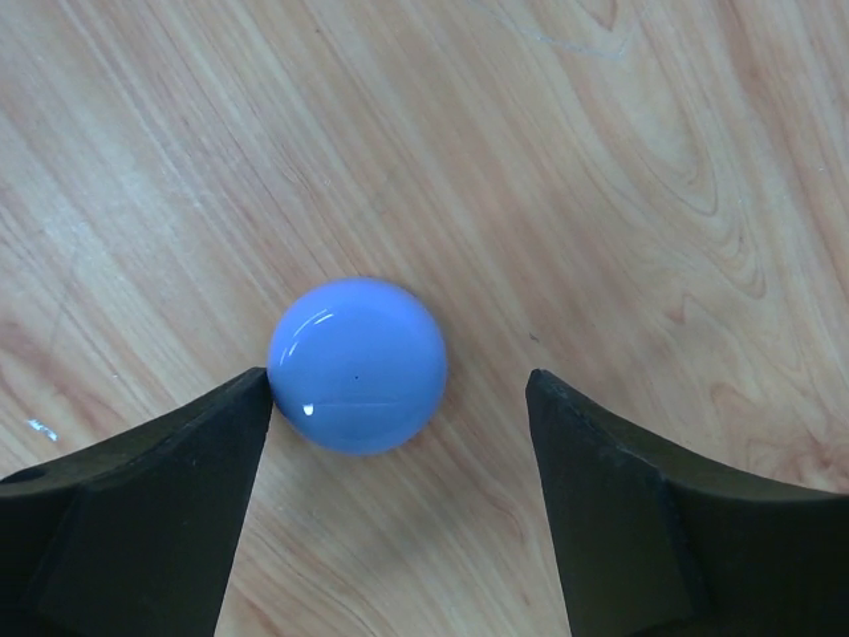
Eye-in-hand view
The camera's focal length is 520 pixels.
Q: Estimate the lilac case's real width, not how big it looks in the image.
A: approximately 4.8 centimeters
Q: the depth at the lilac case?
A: approximately 13.5 centimeters
